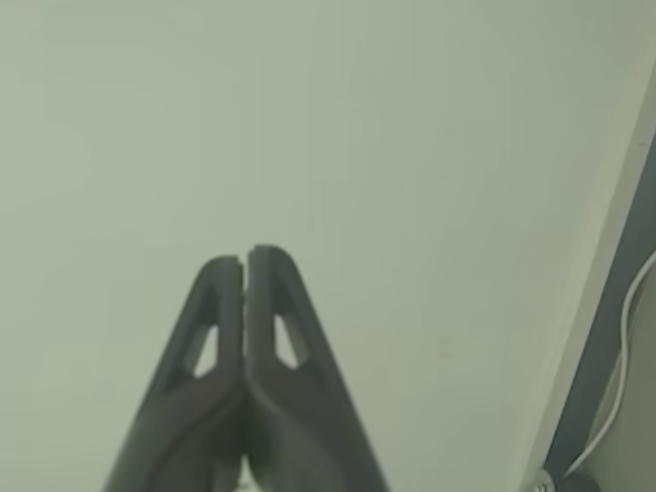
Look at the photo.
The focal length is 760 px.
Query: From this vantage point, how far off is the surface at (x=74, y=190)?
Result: 69.0 cm.
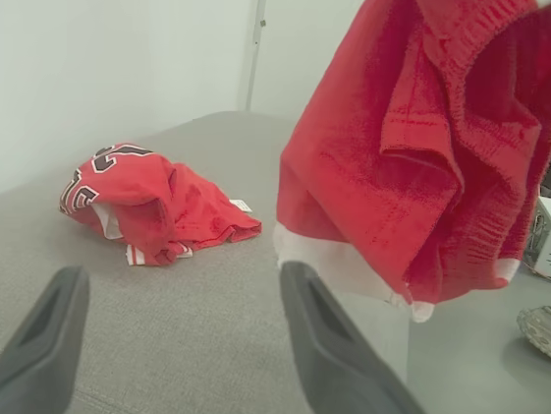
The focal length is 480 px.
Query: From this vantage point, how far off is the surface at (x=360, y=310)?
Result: 46.7 cm.
